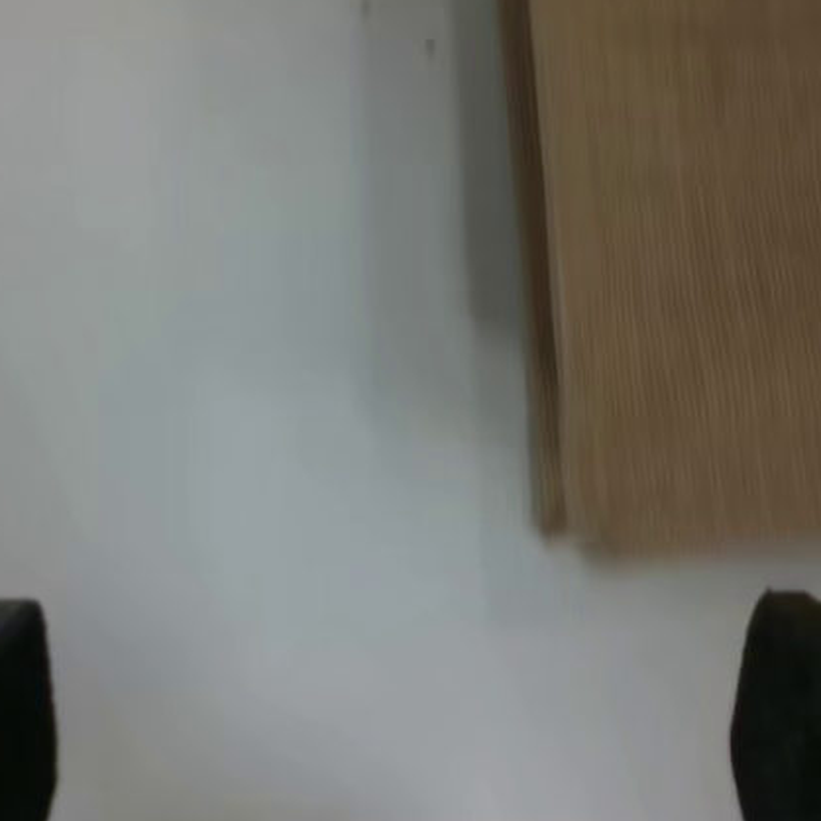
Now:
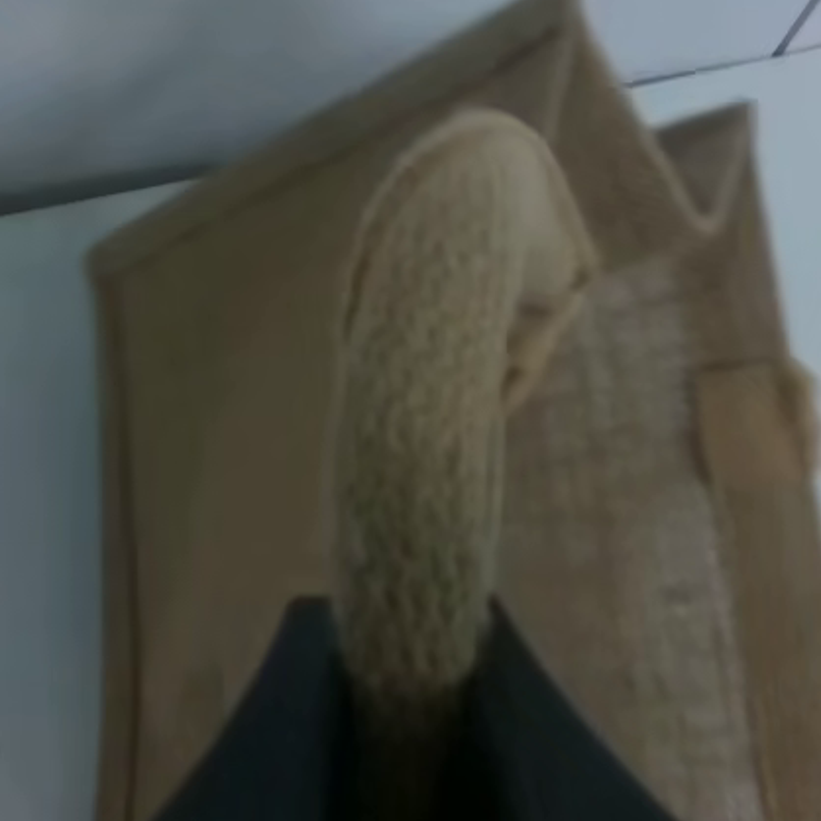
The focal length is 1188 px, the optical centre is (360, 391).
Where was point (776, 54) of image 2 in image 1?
out of view
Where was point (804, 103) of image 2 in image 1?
out of view
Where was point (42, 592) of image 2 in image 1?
out of view
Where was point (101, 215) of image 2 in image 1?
out of view
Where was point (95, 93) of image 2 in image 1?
out of view
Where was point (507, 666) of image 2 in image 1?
on the gripper
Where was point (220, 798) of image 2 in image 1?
on the gripper
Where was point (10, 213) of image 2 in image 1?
out of view
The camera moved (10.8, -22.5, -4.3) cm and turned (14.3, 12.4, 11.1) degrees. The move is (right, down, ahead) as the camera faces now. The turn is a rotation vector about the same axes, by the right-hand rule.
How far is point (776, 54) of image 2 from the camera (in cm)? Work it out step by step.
In image 1: out of view, so can't triangulate
Depth by eye ≈ 59.7 cm
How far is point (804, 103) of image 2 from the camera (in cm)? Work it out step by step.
In image 1: out of view, so can't triangulate
Depth by eye ≈ 59.9 cm
